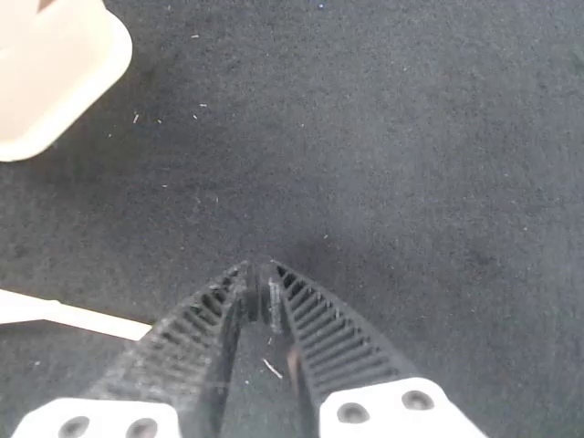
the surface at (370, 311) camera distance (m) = 0.152
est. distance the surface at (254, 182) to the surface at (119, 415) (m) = 0.097
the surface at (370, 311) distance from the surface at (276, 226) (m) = 0.047
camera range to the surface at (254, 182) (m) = 0.156
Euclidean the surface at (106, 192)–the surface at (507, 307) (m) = 0.155
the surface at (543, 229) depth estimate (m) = 0.166
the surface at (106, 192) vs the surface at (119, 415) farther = surface at (106, 192)
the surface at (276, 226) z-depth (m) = 0.154
